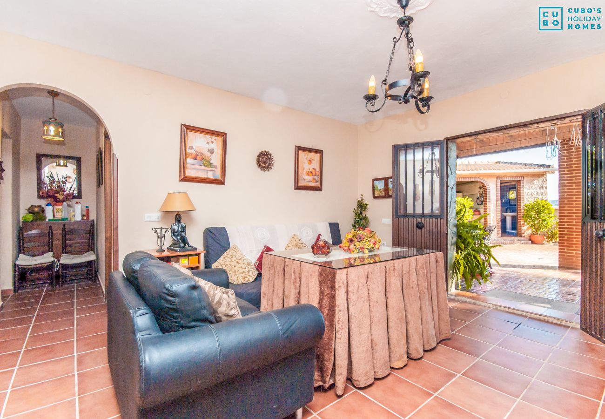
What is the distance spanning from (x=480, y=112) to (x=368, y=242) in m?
2.69

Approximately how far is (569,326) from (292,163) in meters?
3.95

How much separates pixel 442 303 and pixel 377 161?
3.13 meters

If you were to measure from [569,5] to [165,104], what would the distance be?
405cm

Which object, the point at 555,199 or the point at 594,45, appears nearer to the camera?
the point at 594,45

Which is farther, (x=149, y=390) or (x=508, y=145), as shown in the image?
(x=508, y=145)

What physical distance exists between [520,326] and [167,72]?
4.90 m

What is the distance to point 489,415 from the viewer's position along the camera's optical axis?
1762 mm

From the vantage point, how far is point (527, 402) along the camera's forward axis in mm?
1888

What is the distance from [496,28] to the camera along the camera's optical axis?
2.64 m

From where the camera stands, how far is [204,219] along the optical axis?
392 cm

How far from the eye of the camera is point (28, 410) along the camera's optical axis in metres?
1.78

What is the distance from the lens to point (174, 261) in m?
3.28

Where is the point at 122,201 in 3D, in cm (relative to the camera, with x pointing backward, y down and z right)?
(-334, -9, -204)

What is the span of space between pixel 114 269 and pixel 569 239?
25.9ft

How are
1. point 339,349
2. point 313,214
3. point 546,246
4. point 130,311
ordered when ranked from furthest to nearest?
point 546,246 > point 313,214 > point 339,349 > point 130,311

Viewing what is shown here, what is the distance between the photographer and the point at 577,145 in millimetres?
5562

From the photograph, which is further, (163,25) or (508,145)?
(508,145)

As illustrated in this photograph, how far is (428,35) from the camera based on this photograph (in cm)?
275

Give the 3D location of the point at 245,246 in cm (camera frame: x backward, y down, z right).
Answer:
(-385, 48, -75)

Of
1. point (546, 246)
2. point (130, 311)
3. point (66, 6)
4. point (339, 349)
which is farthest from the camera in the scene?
point (546, 246)

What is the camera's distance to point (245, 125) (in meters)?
4.29

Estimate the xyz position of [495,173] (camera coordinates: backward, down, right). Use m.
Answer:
(-10.77, -1.32, 7.07)
